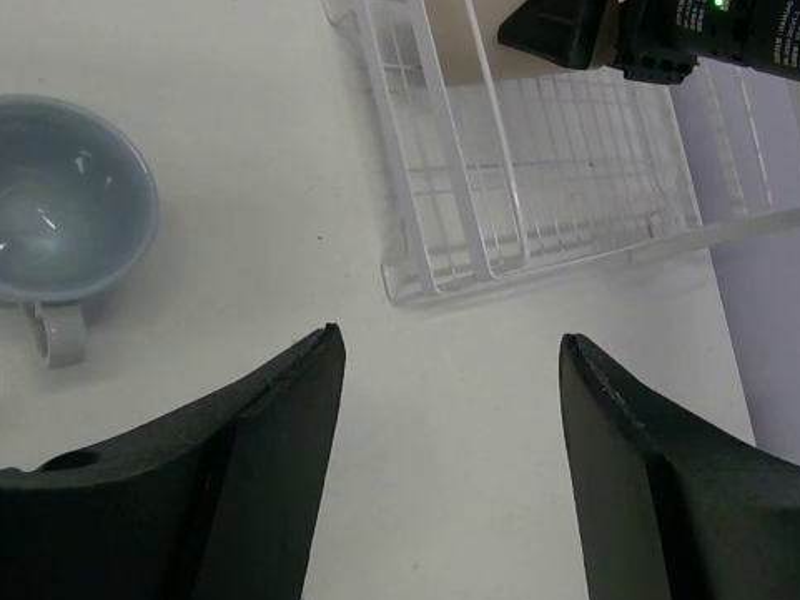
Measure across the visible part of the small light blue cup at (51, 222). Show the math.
Actual span ≈ 11.2 cm
Edge pixels: (51, 98), (51, 366)
Span in the image = 366 - 98 = 268 px
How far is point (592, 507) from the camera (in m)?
0.111
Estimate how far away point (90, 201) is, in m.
0.314
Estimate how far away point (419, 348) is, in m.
0.495
